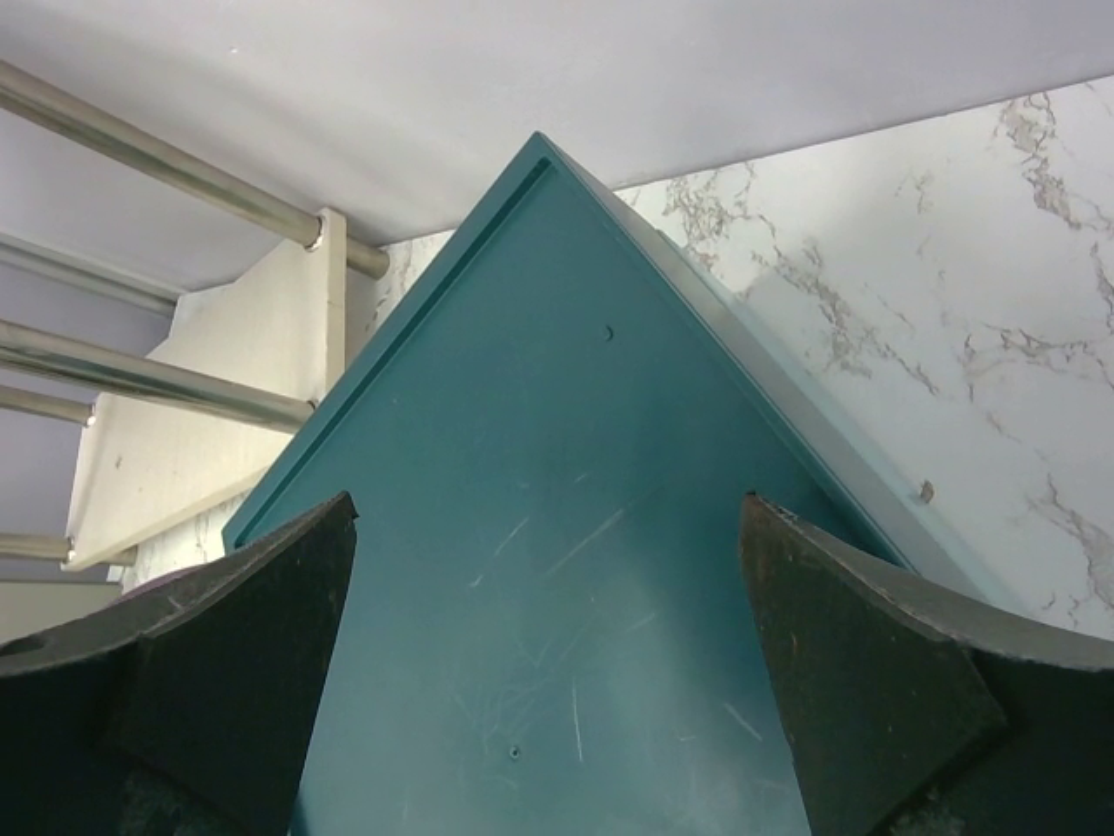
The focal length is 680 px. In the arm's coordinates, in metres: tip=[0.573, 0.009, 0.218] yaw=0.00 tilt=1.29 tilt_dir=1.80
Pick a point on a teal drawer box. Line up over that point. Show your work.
Teal drawer box: pixel (547, 436)
Going straight down, the gripper lands at: (639, 539)
Gap right in the picture ~ -0.030 m
Gap up in the picture ~ 0.035 m
Picture right, in the arm's axes = (cos(yaw), sin(yaw)) = (cos(0.00), sin(0.00)) = (1.000, 0.000)
Picture up, in the arm's axes = (-sin(yaw), cos(yaw)) = (0.000, 1.000)
Move = gap right * picture right + gap up * picture up = -0.030 * (1.000, 0.000) + 0.035 * (0.000, 1.000) = (-0.030, 0.035) m
New position = tip + move = (0.573, 0.009) + (-0.030, 0.035) = (0.543, 0.044) m
Distance to move = sqrt((-0.030)**2 + 0.035**2) = 0.046 m
Lined up before the move (within 0.02 m)? 0.046 >= 0.02, so no
